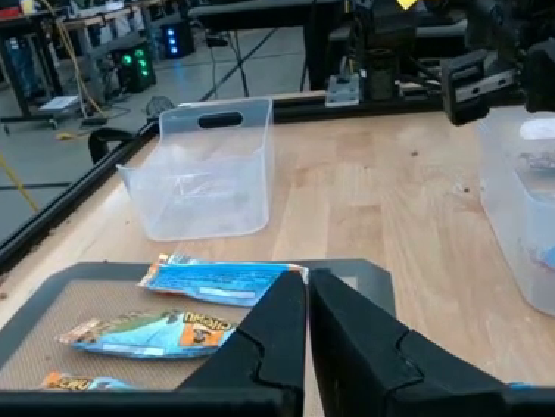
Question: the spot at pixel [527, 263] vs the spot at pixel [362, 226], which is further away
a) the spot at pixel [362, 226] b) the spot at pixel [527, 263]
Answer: a

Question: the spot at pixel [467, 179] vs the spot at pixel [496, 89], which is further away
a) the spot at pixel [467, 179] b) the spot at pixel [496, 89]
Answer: a

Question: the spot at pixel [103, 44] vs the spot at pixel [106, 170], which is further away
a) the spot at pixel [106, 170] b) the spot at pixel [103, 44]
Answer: b

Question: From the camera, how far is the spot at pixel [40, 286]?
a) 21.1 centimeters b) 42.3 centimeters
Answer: b

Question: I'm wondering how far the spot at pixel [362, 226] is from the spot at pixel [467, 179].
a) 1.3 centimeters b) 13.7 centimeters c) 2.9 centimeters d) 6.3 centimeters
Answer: b

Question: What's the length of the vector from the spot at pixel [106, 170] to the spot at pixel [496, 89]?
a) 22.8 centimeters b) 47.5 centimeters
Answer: b

